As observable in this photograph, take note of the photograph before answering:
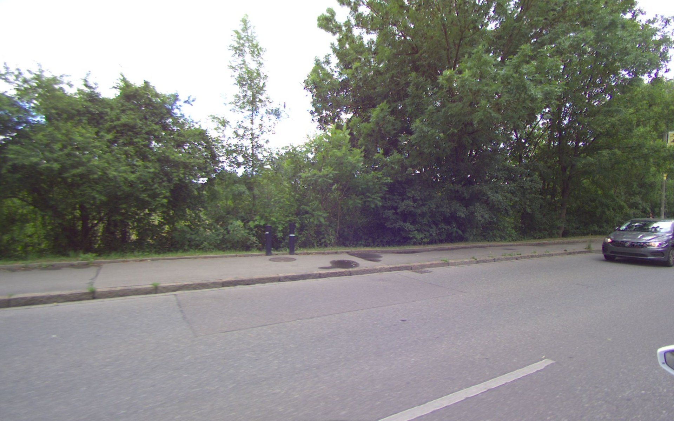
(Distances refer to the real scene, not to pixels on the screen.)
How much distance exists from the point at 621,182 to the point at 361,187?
27208 millimetres

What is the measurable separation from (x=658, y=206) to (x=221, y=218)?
1297 inches

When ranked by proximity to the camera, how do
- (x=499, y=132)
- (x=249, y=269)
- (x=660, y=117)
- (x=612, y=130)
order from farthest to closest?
1. (x=612, y=130)
2. (x=660, y=117)
3. (x=499, y=132)
4. (x=249, y=269)

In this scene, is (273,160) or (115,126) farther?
(273,160)

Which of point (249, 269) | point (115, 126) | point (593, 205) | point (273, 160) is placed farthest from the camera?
point (593, 205)

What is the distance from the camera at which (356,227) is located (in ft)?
48.9

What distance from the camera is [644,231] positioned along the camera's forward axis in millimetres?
11655

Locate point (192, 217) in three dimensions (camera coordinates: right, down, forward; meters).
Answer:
(-4.42, 0.13, 10.37)

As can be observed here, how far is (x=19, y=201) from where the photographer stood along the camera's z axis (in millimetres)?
8838

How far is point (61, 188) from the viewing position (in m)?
9.69

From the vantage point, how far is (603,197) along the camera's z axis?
76.1ft

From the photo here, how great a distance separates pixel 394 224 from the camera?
1342cm

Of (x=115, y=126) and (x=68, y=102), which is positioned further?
(x=115, y=126)

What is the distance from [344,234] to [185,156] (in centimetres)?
685

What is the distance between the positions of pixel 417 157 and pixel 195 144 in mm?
9076

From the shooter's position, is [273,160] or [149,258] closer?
[149,258]

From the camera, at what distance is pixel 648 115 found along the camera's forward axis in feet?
55.8

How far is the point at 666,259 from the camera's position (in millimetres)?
11478

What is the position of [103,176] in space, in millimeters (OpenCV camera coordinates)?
(-5732, -844, 8404)

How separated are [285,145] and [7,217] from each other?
7841 mm

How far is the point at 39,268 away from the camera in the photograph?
6733 mm

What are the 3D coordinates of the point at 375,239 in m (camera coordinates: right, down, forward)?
(1.45, 1.03, 13.94)

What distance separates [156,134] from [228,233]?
134 inches
